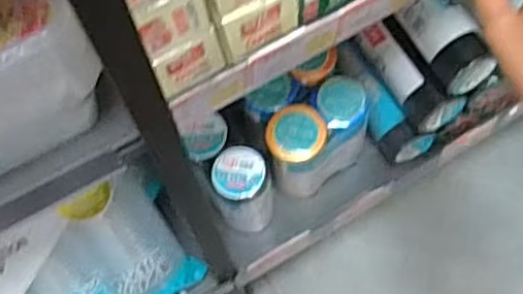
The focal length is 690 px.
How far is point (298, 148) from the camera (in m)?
0.675
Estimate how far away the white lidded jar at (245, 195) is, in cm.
68.2
